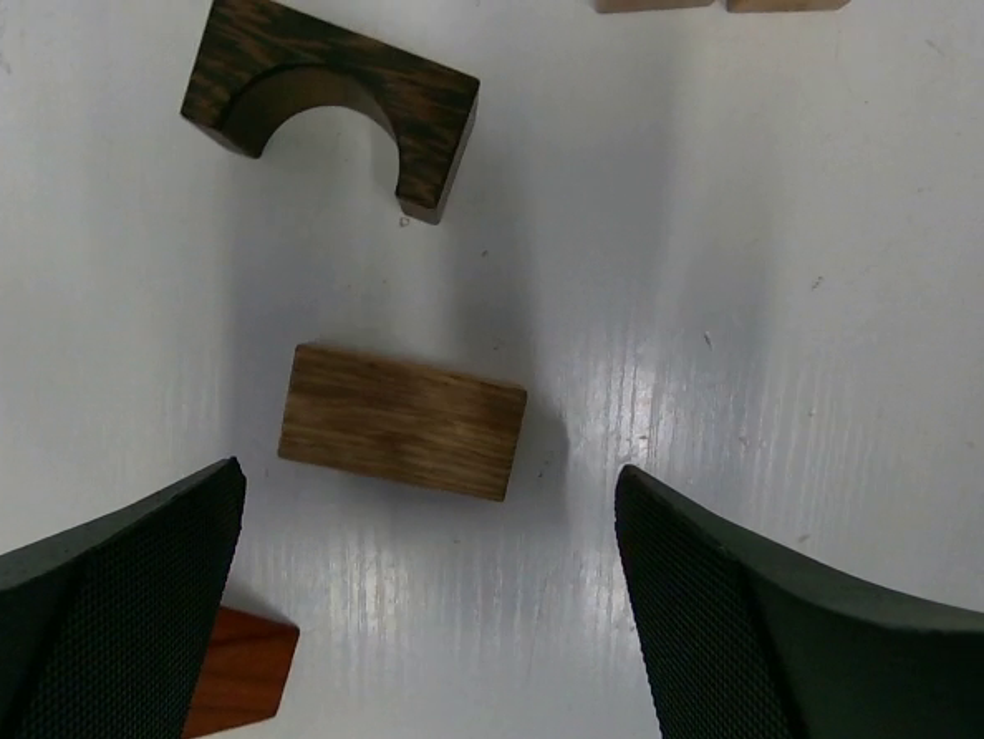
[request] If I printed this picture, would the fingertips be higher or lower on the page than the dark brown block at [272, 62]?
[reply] lower
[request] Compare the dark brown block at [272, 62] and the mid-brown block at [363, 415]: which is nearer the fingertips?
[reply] the mid-brown block
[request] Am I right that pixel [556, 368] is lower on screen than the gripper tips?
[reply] no
